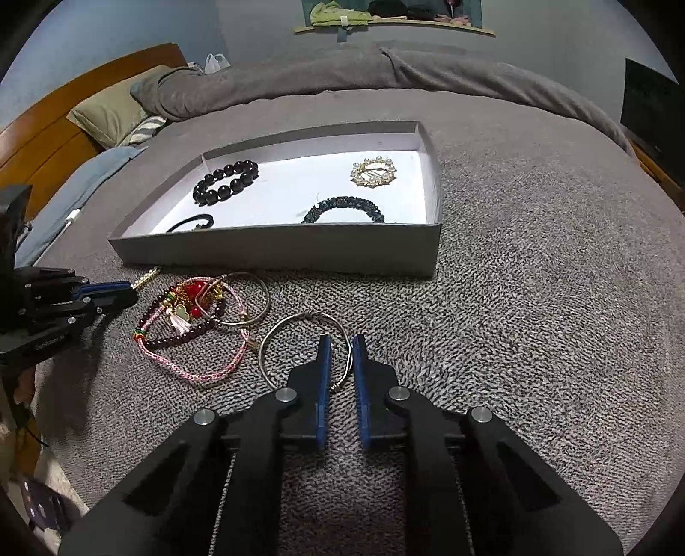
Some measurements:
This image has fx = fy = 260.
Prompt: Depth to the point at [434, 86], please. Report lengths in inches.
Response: 20.0 in

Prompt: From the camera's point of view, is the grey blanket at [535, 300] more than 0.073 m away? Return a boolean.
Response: true

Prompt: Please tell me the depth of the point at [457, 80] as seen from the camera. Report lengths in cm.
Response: 48.2 cm

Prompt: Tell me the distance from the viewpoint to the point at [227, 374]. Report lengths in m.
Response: 0.119 m

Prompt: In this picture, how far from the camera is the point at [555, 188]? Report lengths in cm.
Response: 18.9 cm

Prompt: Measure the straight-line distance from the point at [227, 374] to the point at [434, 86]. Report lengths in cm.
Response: 73.7 cm

